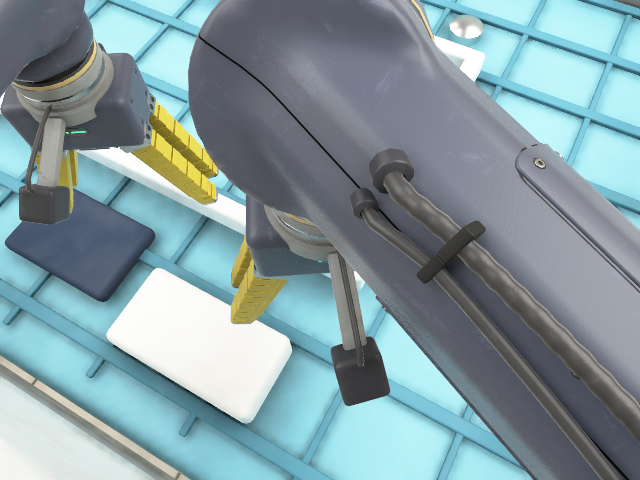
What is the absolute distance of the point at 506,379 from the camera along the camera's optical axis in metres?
0.14

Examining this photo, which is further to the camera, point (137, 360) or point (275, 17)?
point (137, 360)

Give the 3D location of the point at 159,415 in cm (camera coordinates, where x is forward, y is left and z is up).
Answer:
(51.6, 16.3, -17.8)

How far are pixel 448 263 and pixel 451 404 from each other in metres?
0.41

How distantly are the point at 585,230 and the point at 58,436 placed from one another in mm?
436

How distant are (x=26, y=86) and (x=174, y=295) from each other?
0.25m

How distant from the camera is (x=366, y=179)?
156mm

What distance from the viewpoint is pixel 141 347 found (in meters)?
0.50

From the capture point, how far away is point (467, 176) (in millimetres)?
147

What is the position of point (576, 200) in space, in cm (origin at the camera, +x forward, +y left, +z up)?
(14.4, -7.2, 1.1)

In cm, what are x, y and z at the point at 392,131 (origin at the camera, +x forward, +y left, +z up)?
(15.2, -2.2, 3.2)

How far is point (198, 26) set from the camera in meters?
0.77

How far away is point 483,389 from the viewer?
0.15 meters

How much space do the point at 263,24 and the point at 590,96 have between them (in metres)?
0.66

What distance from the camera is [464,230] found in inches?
5.24

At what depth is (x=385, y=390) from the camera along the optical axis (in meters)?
0.25

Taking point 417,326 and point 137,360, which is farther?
point 137,360

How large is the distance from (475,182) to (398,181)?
2.3 cm

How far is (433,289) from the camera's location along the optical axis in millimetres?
151

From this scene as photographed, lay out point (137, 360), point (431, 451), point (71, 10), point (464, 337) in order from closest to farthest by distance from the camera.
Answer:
point (464, 337), point (71, 10), point (431, 451), point (137, 360)

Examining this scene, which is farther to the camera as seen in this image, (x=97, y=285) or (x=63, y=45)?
(x=97, y=285)

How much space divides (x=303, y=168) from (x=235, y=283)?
24.8 centimetres

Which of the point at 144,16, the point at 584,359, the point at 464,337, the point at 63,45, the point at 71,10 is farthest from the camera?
the point at 144,16
